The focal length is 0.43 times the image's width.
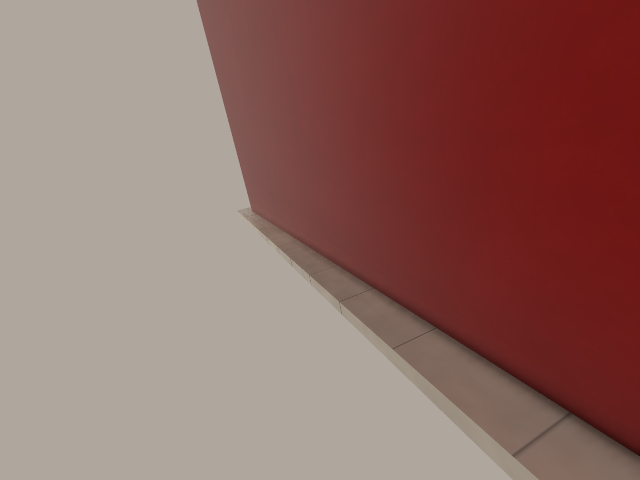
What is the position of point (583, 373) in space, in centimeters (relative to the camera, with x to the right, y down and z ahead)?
(40.5, 20.5, 43.7)

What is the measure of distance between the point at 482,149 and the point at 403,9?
326 mm

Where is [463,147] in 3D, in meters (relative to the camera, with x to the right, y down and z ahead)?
(0.263, -0.169, 0.520)

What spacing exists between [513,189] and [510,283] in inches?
6.70

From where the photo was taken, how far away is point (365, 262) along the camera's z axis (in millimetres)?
1021

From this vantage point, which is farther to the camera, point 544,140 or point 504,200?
point 504,200

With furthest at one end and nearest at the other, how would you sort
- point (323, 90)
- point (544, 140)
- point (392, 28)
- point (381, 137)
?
point (323, 90)
point (381, 137)
point (392, 28)
point (544, 140)

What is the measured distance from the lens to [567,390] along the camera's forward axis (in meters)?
0.468

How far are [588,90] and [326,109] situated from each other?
744 millimetres

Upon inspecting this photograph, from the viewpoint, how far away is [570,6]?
0.335 m

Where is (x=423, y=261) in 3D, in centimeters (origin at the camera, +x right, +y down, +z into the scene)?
(26.1, 5.4, 71.8)

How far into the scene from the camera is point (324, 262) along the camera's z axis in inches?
53.34

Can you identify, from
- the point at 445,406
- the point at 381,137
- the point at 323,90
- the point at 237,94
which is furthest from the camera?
the point at 237,94

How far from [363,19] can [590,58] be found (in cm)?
50.6

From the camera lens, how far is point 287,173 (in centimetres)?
161.6

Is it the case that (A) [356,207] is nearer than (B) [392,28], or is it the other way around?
(B) [392,28]

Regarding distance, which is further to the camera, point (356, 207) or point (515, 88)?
point (356, 207)

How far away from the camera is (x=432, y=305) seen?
73.4 cm

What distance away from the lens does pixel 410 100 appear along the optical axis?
60.7 centimetres

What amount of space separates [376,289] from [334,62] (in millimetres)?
734

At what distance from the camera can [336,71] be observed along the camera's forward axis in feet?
2.766

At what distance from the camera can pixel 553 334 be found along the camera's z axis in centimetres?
46.3

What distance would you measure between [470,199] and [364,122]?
1.264 ft
